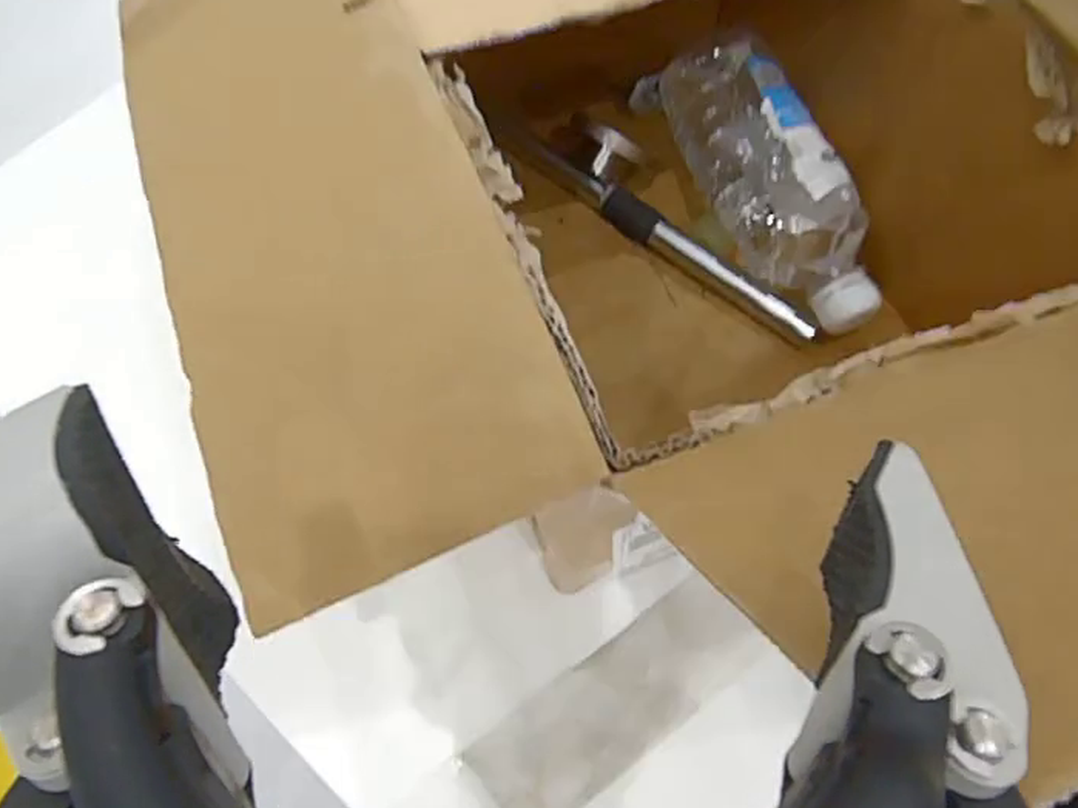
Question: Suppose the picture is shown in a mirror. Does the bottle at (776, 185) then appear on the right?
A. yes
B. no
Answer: B.

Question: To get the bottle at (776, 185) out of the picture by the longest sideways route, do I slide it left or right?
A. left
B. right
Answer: A.

